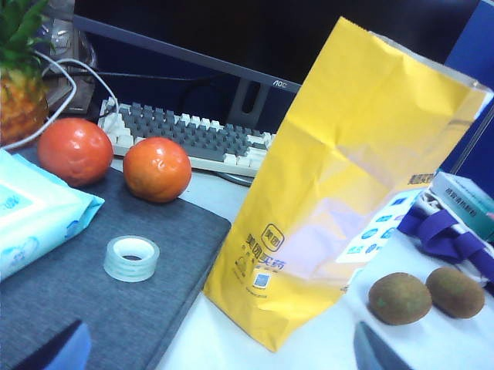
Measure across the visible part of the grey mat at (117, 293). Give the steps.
Real span ≈ 13.4 cm
Opposite edges: (43, 256), (179, 324)
Span in the image = √((179 - 43)² + (324 - 256)²) = 152 px
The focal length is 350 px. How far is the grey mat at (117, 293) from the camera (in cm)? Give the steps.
Distance from the camera = focal length × real span / span in the image = 350 × 13.4 / 152 = 30.9 cm
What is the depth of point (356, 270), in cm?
31.5
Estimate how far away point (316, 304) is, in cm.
32.4
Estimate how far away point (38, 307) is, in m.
0.264
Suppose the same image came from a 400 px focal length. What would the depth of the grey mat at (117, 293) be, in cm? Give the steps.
Distance from the camera = focal length × real span / span in the image = 400 × 13.4 / 152 = 35.3 cm
